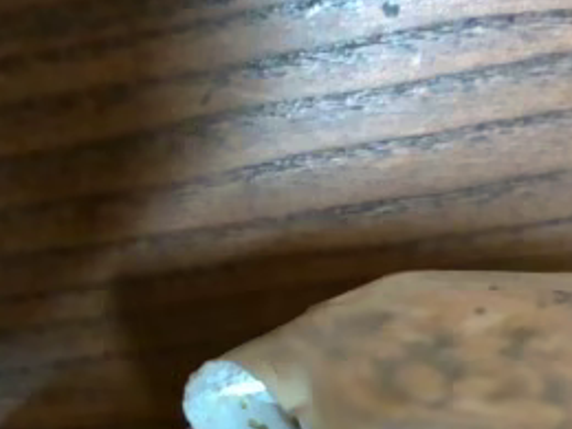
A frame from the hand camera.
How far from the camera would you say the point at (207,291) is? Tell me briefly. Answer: The camera is separated from the point at (207,291) by 9 centimeters.
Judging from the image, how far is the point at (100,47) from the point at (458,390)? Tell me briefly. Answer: The estimated distance from the point at (458,390) to the point at (100,47) is 6 centimeters.
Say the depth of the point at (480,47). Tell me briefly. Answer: The point at (480,47) is at a depth of 9 centimeters.
